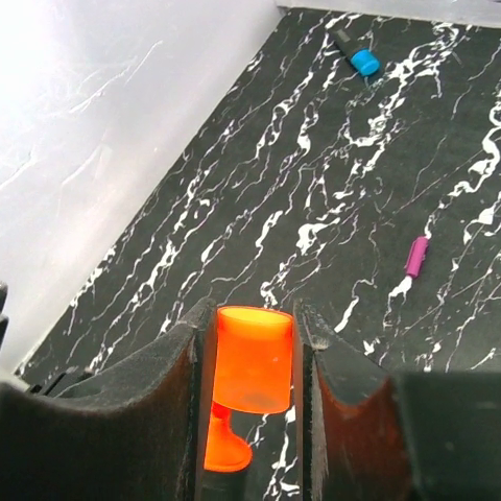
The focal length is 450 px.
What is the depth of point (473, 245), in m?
0.44
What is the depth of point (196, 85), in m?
0.69
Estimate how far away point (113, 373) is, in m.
0.09
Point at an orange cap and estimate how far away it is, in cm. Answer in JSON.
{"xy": [254, 329], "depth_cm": 13.9}
